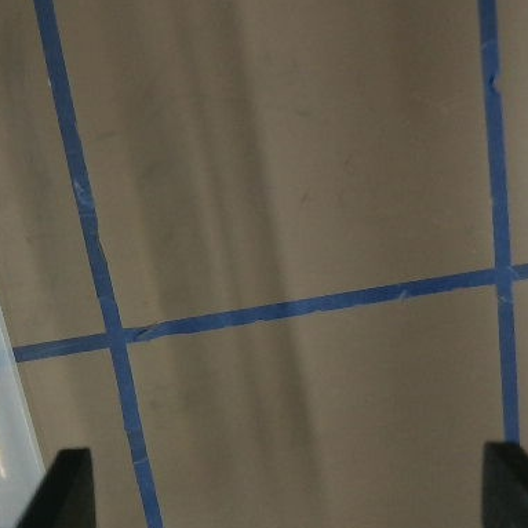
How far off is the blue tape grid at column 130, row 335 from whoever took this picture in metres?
0.387 metres

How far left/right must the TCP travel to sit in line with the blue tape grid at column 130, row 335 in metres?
left: 0.076 metres

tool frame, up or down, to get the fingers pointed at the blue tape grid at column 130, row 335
down

